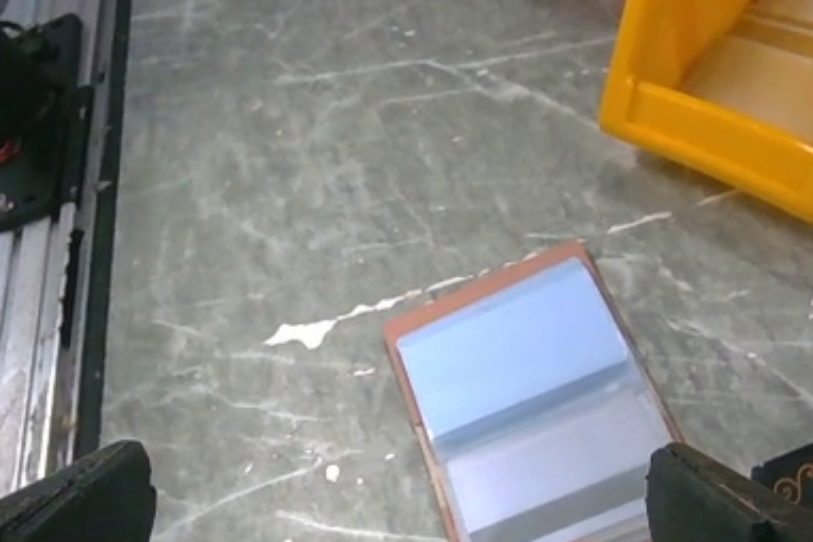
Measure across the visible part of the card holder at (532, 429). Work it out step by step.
Physical size ≈ 10.2 cm
Opposite edges: (432, 478), (655, 391)
Apparent size = √((655 − 432)² + (478 − 391)²) = 239 px
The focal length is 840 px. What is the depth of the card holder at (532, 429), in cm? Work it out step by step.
Distance from the camera = focal length × physical size ÷ apparent size = 840 × 10.2 ÷ 239 = 35.8 cm
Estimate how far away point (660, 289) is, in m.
0.38
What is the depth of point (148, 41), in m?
0.62
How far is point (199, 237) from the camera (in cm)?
49.9
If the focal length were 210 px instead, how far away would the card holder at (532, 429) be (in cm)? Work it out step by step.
Distance from the camera = focal length × physical size ÷ apparent size = 210 × 10.2 ÷ 239 = 9.0 cm
